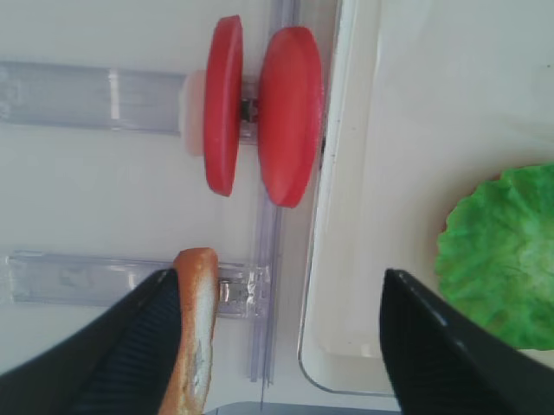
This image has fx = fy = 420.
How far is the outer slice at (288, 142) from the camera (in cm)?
17.7
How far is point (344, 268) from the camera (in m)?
0.272
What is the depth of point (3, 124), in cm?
24.6
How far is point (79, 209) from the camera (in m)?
0.260
